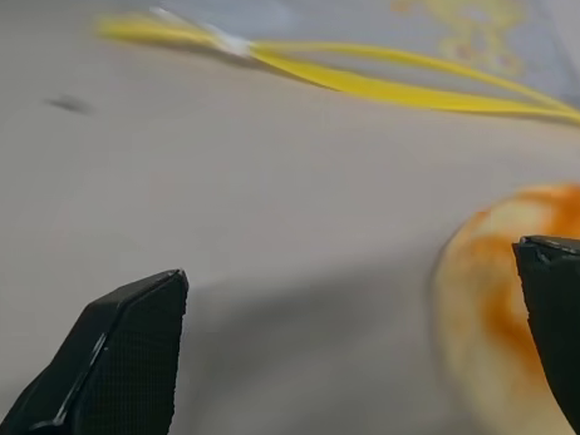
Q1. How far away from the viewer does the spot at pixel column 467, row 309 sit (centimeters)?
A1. 13.7 cm.

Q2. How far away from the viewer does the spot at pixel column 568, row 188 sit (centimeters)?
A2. 15.1 cm.

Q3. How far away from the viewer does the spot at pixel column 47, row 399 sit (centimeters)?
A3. 6.2 cm.

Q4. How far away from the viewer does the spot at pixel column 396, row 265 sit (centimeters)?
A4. 15.2 cm.

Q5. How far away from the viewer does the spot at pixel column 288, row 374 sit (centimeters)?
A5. 12.1 cm.

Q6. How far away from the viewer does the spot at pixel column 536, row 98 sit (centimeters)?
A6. 22.0 cm.

